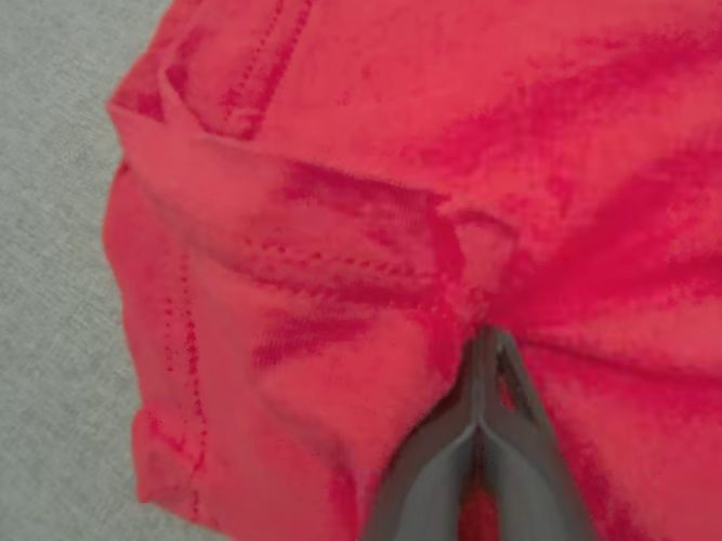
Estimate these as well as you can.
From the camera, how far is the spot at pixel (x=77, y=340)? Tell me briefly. Depth: 16.4 cm.
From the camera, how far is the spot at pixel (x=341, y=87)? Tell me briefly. Depth: 11.7 cm.
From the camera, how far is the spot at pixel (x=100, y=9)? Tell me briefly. Depth: 23.0 cm.
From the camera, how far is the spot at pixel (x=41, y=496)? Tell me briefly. Depth: 14.9 cm.
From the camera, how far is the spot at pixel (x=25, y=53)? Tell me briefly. Depth: 23.0 cm.
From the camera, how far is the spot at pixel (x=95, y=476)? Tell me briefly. Depth: 14.5 cm.
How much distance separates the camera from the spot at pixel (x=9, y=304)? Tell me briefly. Estimated at 17.8 cm.
